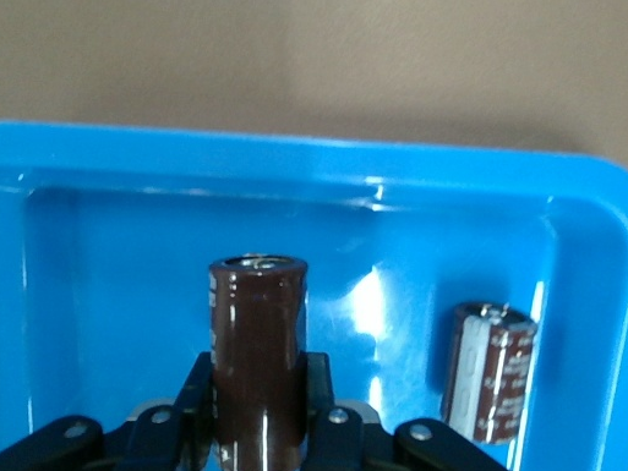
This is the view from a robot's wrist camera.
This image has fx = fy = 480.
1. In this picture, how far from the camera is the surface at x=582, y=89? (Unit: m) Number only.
0.185
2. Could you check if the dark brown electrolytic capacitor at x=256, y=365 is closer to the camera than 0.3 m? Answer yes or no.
Yes
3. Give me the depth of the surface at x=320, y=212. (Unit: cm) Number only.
18.7
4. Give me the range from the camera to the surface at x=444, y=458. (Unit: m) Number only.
0.104
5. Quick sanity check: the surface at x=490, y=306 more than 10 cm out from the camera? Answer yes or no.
Yes
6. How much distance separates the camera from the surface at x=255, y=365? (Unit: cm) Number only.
12.8
